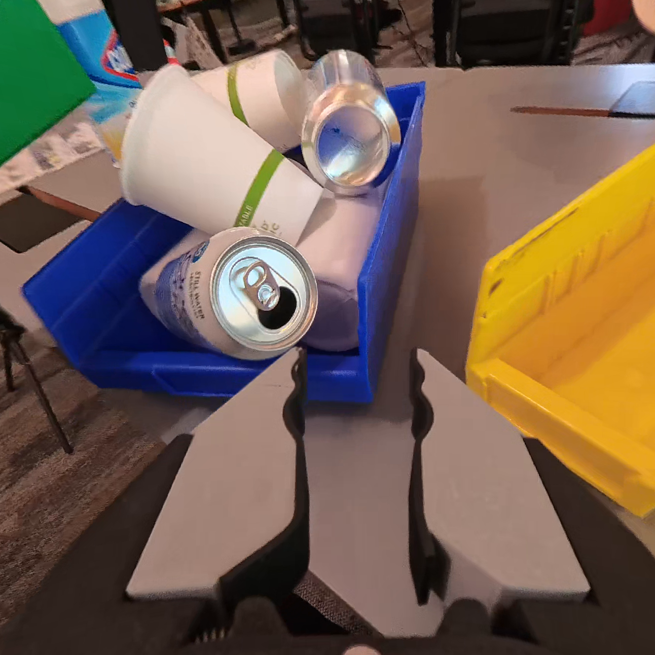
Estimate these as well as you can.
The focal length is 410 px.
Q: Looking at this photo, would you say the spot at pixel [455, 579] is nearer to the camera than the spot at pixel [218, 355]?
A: yes
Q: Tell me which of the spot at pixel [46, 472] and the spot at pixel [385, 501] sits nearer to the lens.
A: the spot at pixel [385, 501]
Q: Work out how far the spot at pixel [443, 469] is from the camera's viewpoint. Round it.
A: ~8 cm
